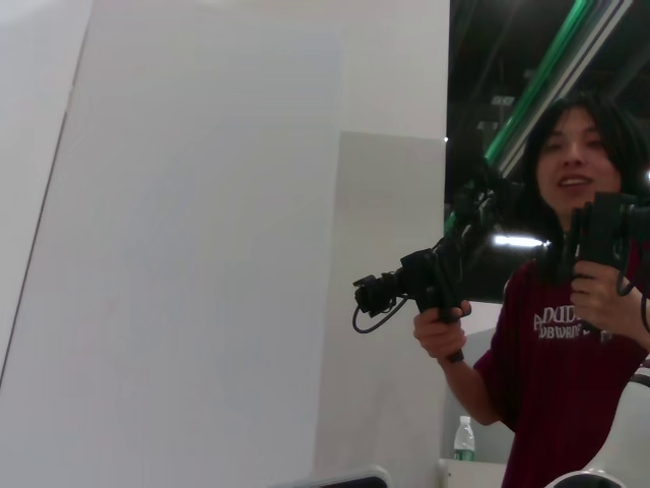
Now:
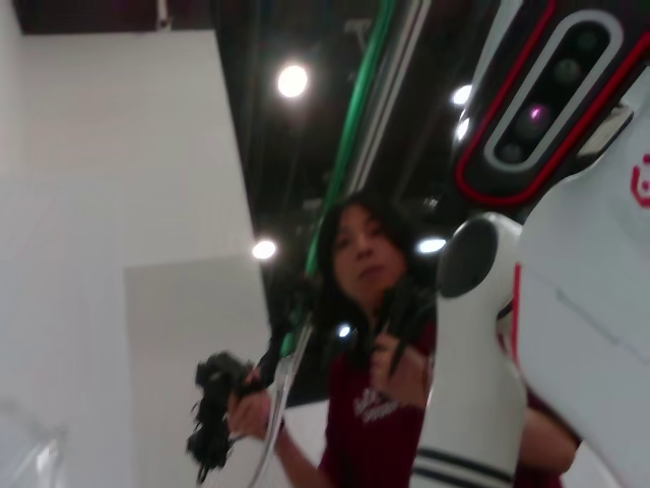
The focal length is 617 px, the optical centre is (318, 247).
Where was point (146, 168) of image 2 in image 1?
[354, 34]
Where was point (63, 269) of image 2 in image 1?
[289, 122]
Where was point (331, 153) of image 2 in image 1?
[539, 49]
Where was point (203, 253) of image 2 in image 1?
[392, 133]
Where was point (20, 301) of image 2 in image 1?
[249, 144]
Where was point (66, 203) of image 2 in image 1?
[301, 57]
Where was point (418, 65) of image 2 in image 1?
out of view
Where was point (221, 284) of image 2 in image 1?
[403, 167]
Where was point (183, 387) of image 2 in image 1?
[348, 257]
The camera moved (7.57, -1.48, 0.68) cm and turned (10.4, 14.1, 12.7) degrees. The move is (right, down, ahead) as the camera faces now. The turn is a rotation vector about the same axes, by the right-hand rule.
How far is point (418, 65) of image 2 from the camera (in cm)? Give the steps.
Match in image 1: out of view, so can't triangulate
Depth by eye ≈ 522.5 cm
